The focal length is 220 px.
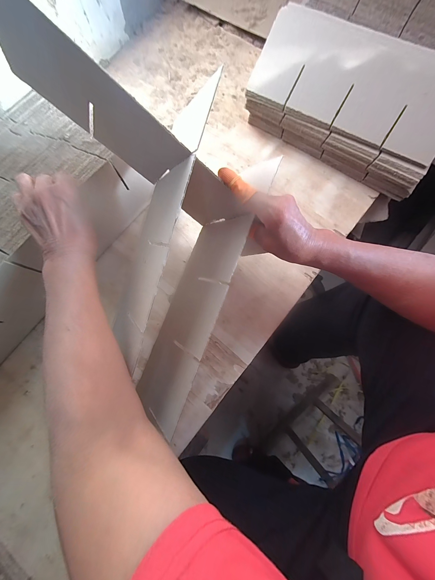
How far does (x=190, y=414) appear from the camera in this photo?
0.370 metres

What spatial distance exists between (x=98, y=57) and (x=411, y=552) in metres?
0.964

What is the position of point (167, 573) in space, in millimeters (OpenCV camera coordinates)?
(-22, 127, 97)

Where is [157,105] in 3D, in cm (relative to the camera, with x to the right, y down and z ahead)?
(-14.7, -45.3, 53.1)

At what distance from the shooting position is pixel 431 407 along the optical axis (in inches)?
12.28

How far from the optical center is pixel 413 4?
39.7 cm

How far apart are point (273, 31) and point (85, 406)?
0.641 meters

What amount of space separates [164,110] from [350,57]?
39.1 cm

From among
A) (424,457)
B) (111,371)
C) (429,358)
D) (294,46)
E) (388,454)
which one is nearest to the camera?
(111,371)

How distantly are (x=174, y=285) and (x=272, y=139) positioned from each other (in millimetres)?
396

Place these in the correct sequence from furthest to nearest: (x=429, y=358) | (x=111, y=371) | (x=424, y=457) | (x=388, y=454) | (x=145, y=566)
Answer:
(x=429, y=358) → (x=388, y=454) → (x=424, y=457) → (x=111, y=371) → (x=145, y=566)

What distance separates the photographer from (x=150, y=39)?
56.7 cm

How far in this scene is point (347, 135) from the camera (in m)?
0.410

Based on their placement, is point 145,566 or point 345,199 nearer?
point 145,566

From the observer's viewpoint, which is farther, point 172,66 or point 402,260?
point 172,66

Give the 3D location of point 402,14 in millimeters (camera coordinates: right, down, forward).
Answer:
(345, -514, 405)

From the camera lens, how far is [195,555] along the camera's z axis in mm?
102

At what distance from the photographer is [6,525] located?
1.078ft

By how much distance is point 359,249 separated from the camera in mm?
271

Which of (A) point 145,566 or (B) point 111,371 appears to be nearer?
(A) point 145,566

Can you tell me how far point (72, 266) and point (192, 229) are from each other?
25.5 cm

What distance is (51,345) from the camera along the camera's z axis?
0.637ft

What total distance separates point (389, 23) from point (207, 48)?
392mm
